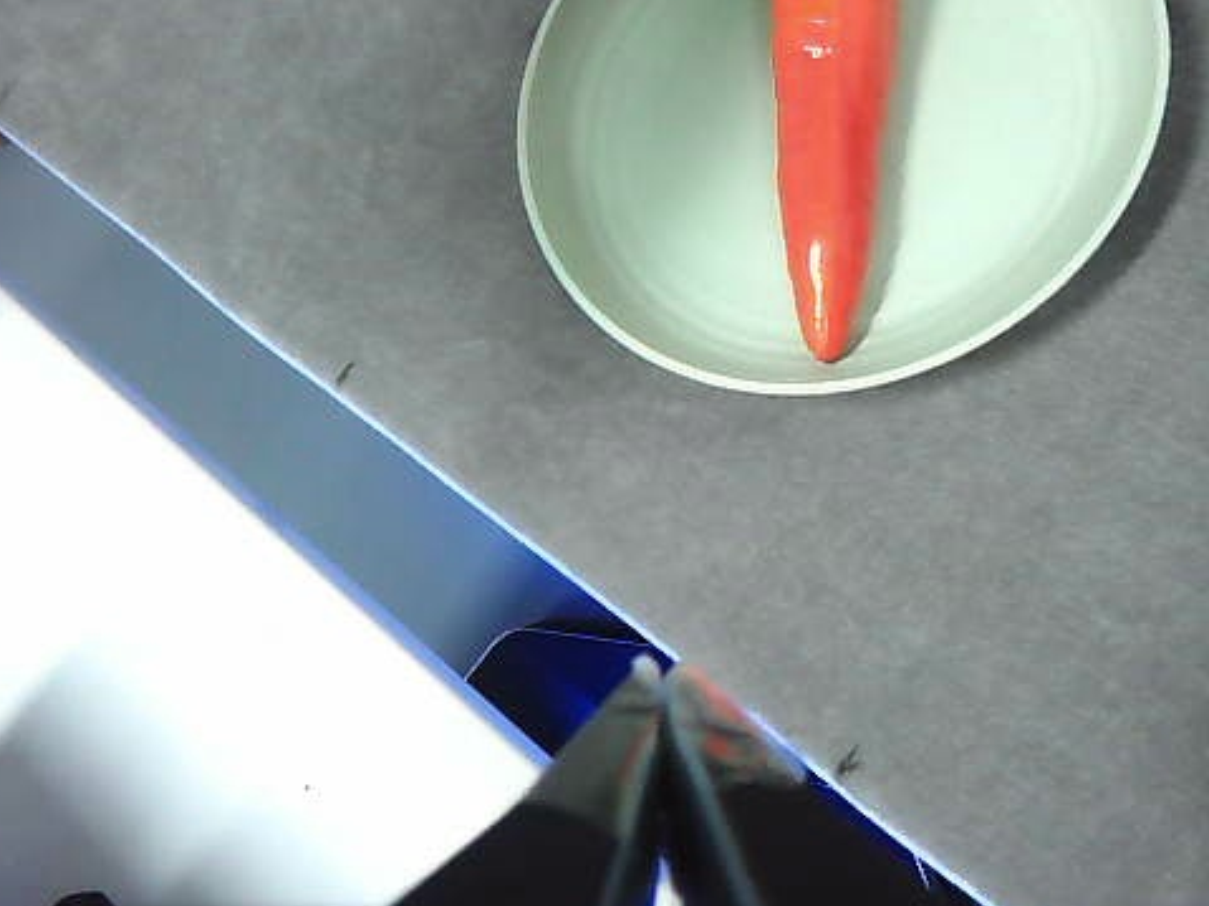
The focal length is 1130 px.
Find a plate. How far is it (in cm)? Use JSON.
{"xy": [649, 208], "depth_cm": 38.0}
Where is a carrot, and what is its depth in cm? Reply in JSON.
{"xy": [834, 107], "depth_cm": 33.4}
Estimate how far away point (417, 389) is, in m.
0.392
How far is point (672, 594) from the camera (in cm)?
35.2
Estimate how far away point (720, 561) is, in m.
0.350
